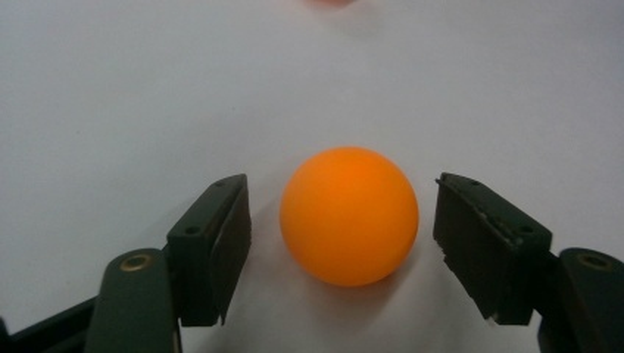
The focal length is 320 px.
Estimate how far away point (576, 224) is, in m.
0.124
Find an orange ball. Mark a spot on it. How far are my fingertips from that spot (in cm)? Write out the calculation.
Where the fingertips would meet: pixel (339, 197), depth ≈ 11.4 cm
Orange ball: pixel (349, 205), depth ≈ 7.8 cm
Ahead = object depth - fingertip depth = 7.8 - 11.4 = -3.6 cm
Right of the fingertips ≈ 0.0 cm
Down from the fingertips ≈ 0.0 cm
Straight-line distance = sqrt(ahead^2 + right^2 + down^2) = sqrt((-3.6)^2 + 0.0^2 + 0.0^2) = 3.6 cm
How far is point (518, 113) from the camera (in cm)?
15.6
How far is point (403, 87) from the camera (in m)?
0.159
